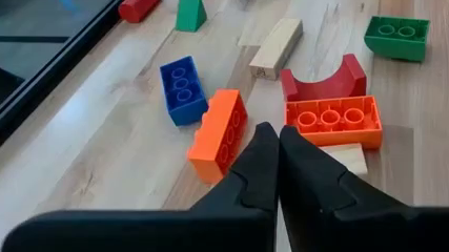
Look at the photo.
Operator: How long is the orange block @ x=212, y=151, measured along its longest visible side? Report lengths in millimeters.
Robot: 71
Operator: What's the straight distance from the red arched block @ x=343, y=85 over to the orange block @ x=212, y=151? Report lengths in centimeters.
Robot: 11.2
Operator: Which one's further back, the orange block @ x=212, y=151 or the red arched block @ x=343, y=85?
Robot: red arched block
